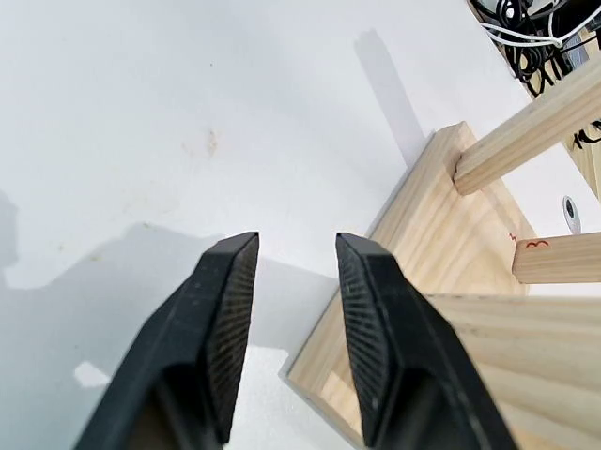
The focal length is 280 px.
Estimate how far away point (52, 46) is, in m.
0.113
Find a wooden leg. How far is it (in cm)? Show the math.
Pixel: (564, 258)
Opposite edges: (556, 237), (557, 282)
Apparent span = √((557 - 556)² + (282 - 237)²) = 45 px
Physical span ≈ 3.3 cm
Distance = focal length × physical span / apparent span = 280 × 3.3 / 45 = 20.5 cm
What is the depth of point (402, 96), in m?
0.238
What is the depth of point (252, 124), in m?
0.156
